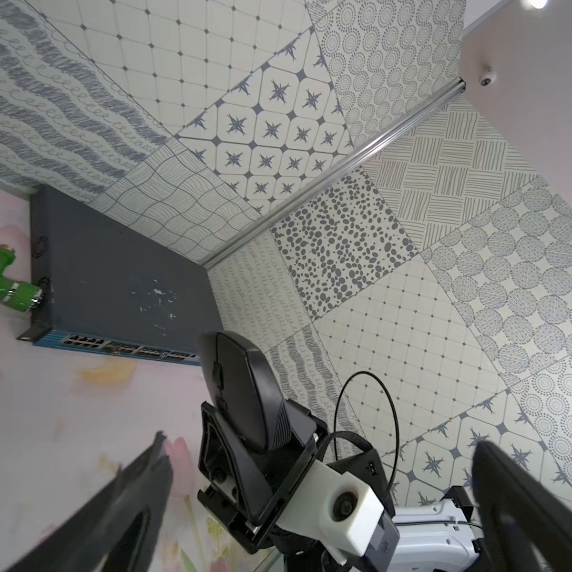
[request] Is the arm lined up on the black mouse at [239, 376], give or take 0.029m?
A) Yes
B) No
[reply] B)
[request] Give the along-axis distance from the fingertip plane to the black mouse at [239, 376].
A) 0.083m
B) 0.041m
C) 0.119m
D) 0.058m
[reply] A)
